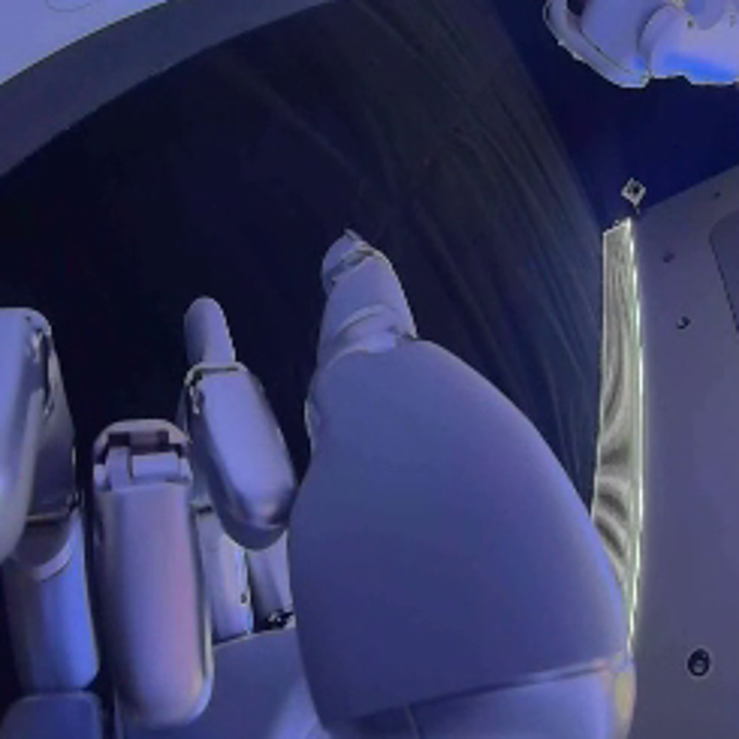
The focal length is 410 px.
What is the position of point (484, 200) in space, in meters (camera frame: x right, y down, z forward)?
(0.393, -0.456, 1.317)

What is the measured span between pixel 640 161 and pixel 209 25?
11.062 feet

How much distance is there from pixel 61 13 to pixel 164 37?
0.128 metres

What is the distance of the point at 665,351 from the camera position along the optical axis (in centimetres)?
187.9

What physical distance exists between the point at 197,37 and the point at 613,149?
3.262 metres

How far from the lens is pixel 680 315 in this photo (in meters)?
1.941

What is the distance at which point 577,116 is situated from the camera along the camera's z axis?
257.9cm

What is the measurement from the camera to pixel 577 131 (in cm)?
264.3

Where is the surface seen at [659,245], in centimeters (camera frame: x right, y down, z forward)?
(203.4, -69.5, 242.9)

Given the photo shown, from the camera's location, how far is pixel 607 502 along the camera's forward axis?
5.119 ft

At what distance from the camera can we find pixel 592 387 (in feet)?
6.010

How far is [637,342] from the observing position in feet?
6.731

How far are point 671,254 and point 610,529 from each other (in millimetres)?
1727

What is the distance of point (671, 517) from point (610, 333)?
112.2 centimetres

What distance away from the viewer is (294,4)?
0.405 meters

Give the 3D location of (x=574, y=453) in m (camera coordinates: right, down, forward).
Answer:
(0.801, 0.254, 1.470)

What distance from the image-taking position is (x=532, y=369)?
1.304m

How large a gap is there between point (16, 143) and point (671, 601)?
1.802 metres
